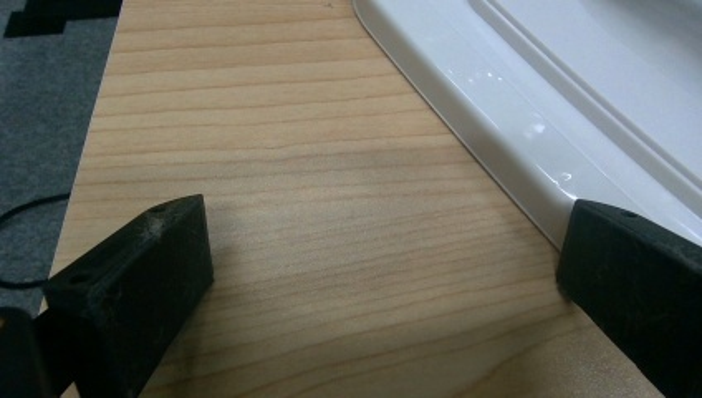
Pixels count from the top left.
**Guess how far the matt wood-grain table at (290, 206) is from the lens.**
That's 10.6 cm.

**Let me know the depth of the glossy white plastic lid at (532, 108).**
It's about 11.2 cm away.

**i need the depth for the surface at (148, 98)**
Roughly 12.3 cm.

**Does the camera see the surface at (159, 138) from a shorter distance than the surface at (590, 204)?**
no

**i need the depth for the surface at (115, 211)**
10.5 cm from the camera.

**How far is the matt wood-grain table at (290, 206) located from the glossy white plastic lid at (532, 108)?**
About 8.1 cm apart.

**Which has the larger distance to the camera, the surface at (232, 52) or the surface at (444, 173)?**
The surface at (232, 52) is farther.

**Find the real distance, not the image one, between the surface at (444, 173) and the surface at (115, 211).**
roughly 9.9 cm

